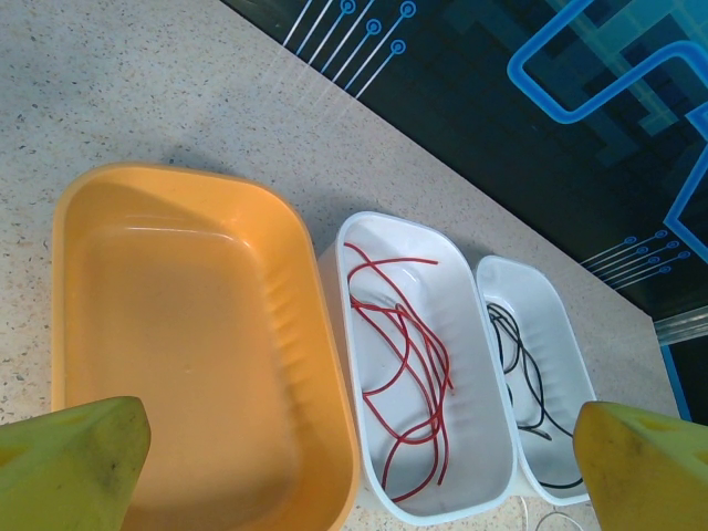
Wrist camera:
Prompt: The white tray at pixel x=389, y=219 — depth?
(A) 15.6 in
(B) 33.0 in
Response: (A) 15.6 in

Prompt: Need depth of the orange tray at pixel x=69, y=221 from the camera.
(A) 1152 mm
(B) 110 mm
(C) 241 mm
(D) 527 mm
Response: (C) 241 mm

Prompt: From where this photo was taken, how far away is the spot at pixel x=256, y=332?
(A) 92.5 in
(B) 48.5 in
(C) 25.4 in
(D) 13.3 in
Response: (D) 13.3 in

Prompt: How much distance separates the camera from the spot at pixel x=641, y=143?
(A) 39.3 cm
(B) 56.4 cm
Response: (B) 56.4 cm

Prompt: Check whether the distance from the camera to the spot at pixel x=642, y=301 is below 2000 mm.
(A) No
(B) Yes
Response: (B) Yes

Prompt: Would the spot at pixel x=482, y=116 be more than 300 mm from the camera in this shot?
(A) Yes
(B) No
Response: (A) Yes

